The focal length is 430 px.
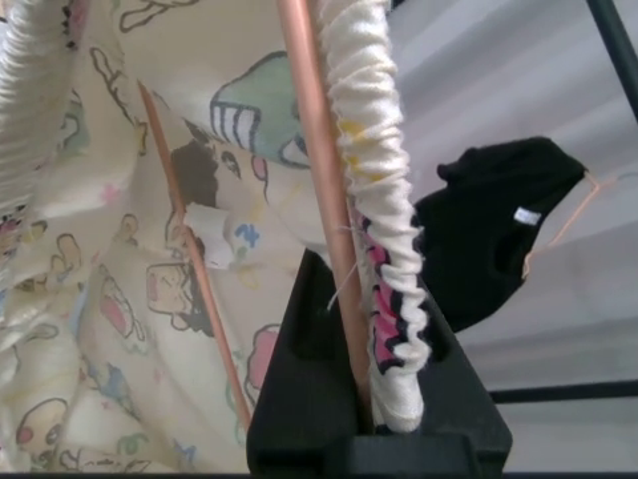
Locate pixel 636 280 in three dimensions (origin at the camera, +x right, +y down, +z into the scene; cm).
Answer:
(68.1, 8.7, 91.6)

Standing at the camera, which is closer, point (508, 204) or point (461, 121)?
point (508, 204)

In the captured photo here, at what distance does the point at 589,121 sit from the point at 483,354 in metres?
0.642

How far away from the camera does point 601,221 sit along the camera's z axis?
0.965m

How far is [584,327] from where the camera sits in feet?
3.264

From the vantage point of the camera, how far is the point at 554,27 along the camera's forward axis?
1065mm

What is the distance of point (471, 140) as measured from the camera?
1242mm

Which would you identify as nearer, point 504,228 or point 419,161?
point 504,228

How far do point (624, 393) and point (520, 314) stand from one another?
59.9 cm

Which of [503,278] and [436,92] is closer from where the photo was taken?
[503,278]

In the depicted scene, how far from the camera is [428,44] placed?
4.426ft

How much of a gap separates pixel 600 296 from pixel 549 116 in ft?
1.492

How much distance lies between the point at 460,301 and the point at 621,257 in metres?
0.637

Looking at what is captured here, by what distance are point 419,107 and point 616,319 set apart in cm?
81.6

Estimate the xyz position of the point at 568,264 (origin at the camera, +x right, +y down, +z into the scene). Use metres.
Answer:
(0.591, 0.058, 1.015)

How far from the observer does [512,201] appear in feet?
2.036

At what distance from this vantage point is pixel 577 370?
3.305 feet

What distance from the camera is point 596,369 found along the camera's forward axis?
97.9cm

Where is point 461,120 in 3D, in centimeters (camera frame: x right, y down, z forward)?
(42.3, -35.2, 126.8)

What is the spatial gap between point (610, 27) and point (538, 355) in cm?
78.6

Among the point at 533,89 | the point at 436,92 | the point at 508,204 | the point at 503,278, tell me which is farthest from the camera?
the point at 436,92

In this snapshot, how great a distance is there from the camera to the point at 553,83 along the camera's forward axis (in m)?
1.069

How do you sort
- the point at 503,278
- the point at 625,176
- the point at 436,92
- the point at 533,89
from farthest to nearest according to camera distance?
1. the point at 436,92
2. the point at 533,89
3. the point at 625,176
4. the point at 503,278
